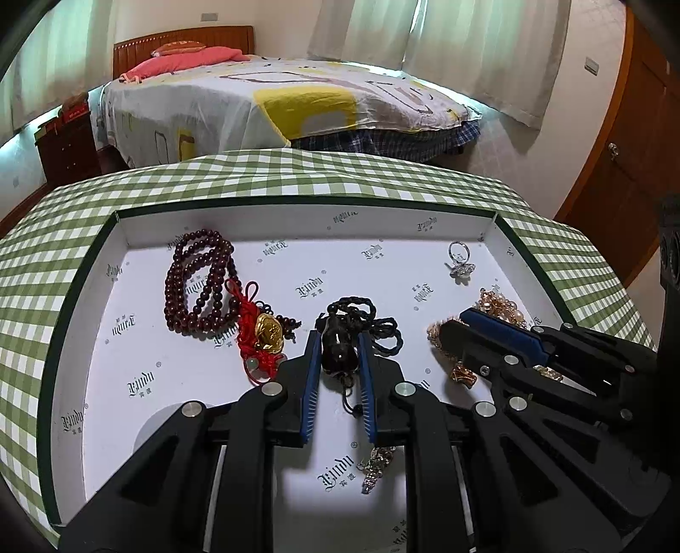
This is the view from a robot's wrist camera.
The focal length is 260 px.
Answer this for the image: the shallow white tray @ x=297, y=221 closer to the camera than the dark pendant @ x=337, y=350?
Nope.
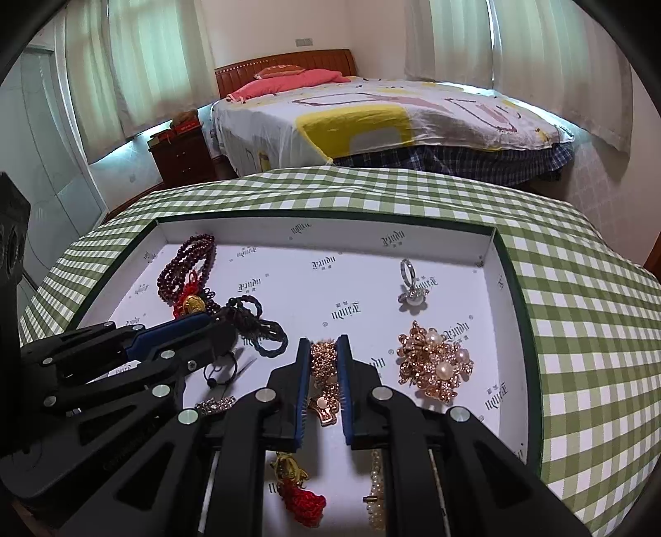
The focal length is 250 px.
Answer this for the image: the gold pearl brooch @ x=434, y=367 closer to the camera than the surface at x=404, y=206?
Yep.
